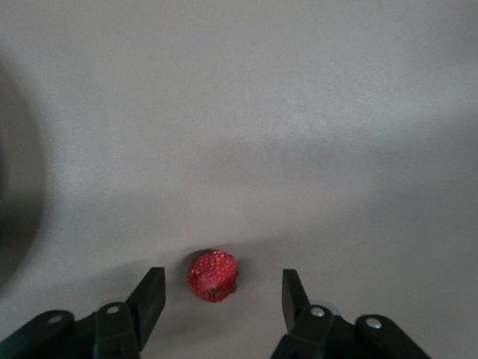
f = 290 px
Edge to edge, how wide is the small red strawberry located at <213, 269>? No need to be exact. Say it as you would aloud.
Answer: Three centimetres
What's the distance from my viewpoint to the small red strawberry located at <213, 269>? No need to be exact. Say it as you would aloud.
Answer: Sixteen centimetres
